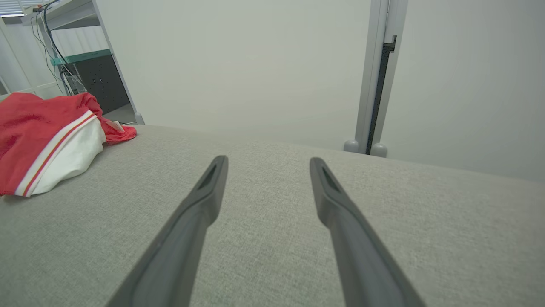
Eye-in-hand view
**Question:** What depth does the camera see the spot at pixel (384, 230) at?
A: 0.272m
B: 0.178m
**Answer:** B

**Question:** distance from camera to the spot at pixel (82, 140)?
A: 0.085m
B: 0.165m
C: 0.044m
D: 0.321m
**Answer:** D

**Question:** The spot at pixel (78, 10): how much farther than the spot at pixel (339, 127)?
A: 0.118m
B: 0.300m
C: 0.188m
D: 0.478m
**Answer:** D

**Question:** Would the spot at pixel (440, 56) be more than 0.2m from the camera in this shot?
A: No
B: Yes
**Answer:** B

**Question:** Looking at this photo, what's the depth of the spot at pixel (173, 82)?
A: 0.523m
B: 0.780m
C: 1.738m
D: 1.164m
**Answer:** B

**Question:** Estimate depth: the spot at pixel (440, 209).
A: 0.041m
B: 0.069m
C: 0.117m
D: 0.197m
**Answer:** D

